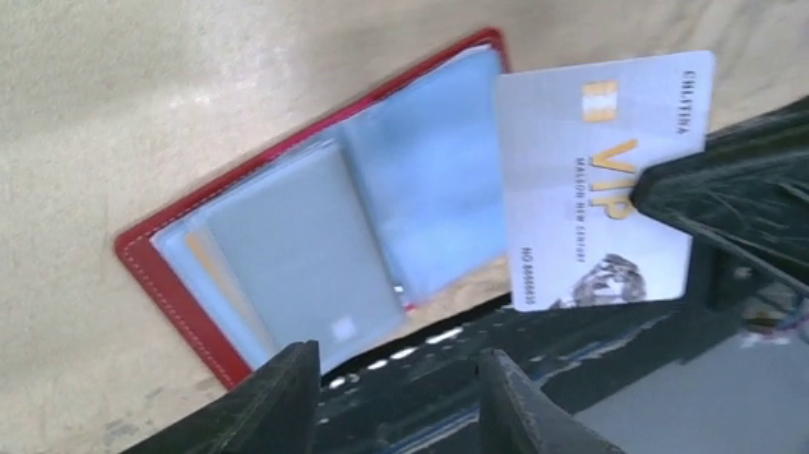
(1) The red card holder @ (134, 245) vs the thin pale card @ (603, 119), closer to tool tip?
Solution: The thin pale card.
